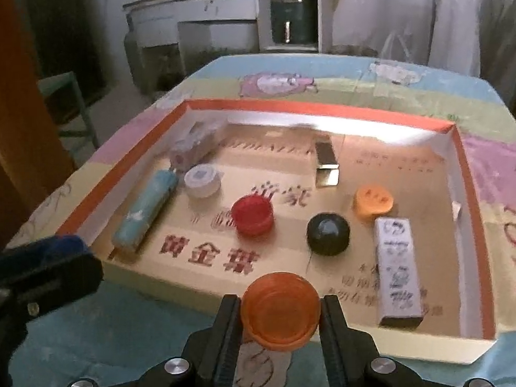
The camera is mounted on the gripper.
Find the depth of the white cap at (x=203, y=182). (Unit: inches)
I'd estimate 10.0in.
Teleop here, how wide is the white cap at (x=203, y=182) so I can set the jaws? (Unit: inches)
About 1.2in.
